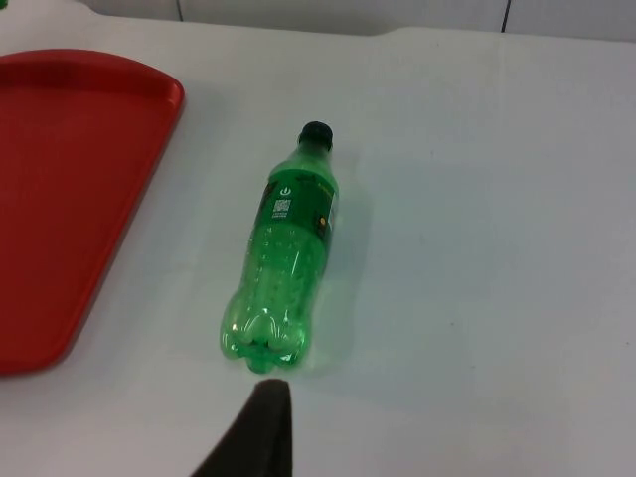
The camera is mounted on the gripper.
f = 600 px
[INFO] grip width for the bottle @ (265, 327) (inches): 2.4
